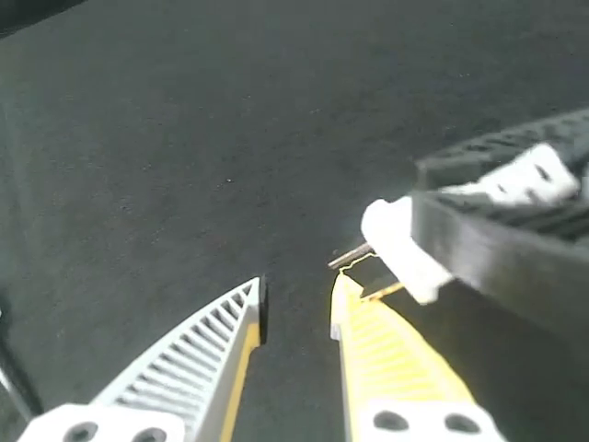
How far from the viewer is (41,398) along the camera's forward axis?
23.0 cm

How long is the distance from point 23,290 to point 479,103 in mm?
325

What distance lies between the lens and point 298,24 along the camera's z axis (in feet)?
1.181

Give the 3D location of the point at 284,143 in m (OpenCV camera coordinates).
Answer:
(0.000, -0.051, 0.297)

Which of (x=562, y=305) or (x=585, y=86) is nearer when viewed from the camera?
(x=562, y=305)

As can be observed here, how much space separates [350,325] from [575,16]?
0.348 m

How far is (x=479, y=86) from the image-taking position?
11.76 inches

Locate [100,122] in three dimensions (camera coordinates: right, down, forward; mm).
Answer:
(-145, -74, 333)

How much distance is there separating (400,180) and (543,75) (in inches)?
5.29

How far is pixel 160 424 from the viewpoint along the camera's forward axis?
0.071m

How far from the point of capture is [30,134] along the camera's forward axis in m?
0.338

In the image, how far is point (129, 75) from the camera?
1.172 feet

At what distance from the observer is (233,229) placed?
0.267 m

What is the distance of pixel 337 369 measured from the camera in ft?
0.706

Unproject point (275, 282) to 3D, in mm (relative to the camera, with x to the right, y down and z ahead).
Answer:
(-5, 39, 244)

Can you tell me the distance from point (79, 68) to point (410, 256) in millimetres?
364

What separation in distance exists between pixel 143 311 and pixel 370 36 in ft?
0.884

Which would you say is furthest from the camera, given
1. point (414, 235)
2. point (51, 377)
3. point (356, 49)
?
point (356, 49)

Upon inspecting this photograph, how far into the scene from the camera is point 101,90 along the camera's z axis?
0.352 m

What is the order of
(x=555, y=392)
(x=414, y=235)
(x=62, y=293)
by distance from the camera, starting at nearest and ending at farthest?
(x=414, y=235), (x=555, y=392), (x=62, y=293)

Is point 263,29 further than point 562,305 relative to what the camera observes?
Yes

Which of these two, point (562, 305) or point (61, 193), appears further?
point (61, 193)

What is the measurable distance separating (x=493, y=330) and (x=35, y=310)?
262mm
